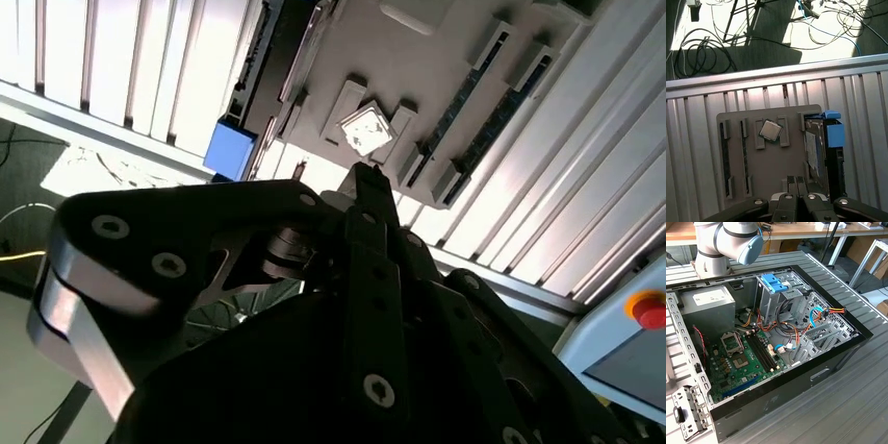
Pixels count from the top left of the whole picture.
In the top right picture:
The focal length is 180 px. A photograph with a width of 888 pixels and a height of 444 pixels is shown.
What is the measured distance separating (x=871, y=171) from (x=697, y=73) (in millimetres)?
1194

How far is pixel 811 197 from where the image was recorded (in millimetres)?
113

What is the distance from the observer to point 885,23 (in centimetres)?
121.7

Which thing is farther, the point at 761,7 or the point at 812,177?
the point at 761,7

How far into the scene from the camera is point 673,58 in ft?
4.09

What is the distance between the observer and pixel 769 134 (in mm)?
350

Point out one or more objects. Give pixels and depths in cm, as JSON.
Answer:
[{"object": "square processor chip", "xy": [771, 130], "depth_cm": 35.0}, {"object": "grey holder tray", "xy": [768, 161], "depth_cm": 35.9}, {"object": "disk", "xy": [817, 153], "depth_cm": 24.6}]

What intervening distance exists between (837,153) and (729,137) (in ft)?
0.72

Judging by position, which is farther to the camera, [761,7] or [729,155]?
[761,7]

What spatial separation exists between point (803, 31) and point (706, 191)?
115.8 cm

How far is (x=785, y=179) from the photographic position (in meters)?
0.35

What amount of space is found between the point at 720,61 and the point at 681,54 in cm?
26.2

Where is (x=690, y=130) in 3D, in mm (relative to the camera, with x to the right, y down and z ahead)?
(-172, 39, 372)

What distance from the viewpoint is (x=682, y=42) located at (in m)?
1.25

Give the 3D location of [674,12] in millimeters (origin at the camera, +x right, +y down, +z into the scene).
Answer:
(-679, -656, 1246)

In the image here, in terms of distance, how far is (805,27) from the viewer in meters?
1.23

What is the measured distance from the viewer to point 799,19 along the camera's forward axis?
1.24 m

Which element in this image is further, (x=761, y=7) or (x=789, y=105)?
(x=761, y=7)
